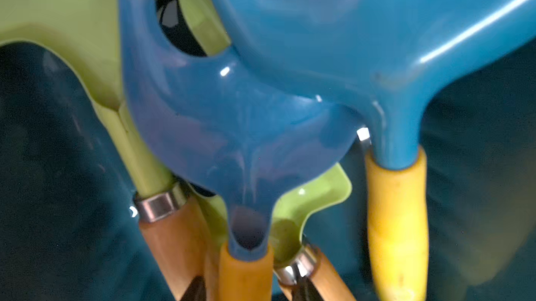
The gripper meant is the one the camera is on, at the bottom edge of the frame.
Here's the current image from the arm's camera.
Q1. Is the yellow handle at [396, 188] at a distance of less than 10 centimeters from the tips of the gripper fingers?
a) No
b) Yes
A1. b

